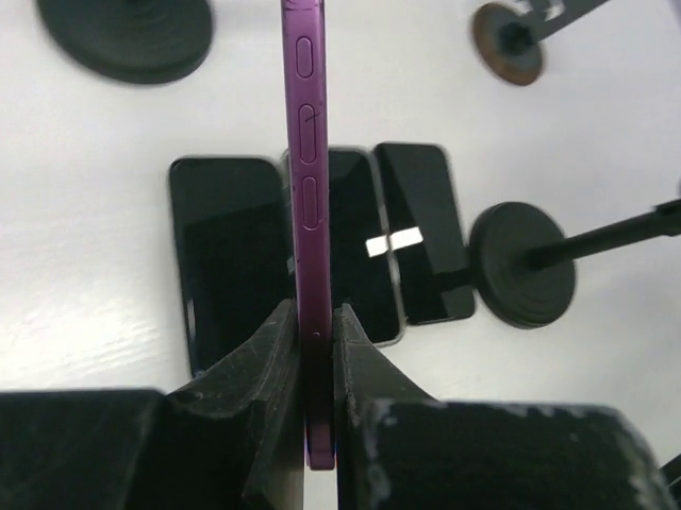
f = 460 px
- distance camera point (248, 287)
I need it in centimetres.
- Around 29.4 centimetres.
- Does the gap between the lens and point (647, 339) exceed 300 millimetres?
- yep
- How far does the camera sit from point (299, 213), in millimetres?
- That's 98 millimetres.
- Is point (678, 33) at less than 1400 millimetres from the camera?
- yep
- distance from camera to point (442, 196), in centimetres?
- 38.2 centimetres.
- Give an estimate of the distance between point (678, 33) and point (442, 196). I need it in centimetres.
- 52.6 centimetres
